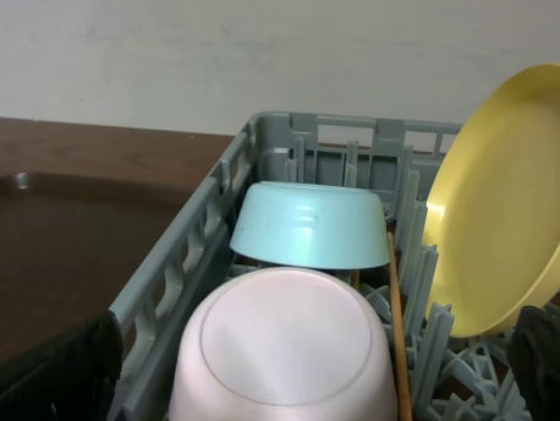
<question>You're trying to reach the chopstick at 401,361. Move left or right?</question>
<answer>From what I can see, right.</answer>
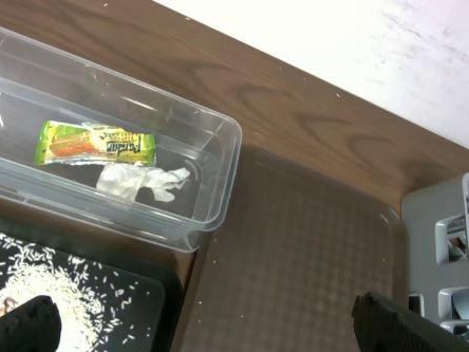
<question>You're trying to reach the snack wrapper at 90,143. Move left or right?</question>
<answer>From what I can see, left.</answer>
